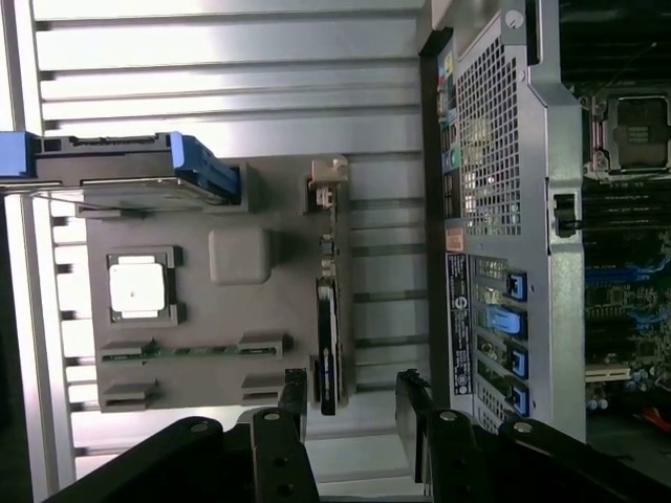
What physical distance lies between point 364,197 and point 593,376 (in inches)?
9.51

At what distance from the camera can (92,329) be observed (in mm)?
344

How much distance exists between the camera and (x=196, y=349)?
33.9 centimetres

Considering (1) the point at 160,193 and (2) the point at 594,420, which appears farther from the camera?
(2) the point at 594,420

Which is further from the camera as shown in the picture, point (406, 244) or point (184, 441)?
point (406, 244)

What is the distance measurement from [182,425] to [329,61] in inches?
12.80

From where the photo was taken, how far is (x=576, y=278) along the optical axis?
0.190 m

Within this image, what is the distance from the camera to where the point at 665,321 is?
348mm

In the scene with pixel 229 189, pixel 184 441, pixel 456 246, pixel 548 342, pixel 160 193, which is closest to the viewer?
pixel 184 441

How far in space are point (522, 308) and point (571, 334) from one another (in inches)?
1.16

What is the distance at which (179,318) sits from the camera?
33.9cm

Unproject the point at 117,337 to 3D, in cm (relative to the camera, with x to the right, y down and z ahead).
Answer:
(-18.0, 6.8, 34.1)

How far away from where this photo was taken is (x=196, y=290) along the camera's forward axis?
0.346 m

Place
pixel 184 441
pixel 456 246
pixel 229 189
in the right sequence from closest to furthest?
1. pixel 184 441
2. pixel 229 189
3. pixel 456 246

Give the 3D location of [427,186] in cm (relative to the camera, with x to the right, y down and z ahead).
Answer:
(7.6, -5.8, 33.8)

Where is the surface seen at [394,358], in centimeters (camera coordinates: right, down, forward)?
(5.3, 9.0, 36.3)

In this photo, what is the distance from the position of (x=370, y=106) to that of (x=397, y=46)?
0.055 m

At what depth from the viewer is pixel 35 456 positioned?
0.356 metres

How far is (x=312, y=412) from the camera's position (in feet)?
1.188

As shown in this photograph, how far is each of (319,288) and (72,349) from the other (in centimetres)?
23.4

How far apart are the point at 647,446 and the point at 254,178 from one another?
0.360 m

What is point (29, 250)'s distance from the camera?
1.136 feet

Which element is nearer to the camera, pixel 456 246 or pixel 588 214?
pixel 456 246
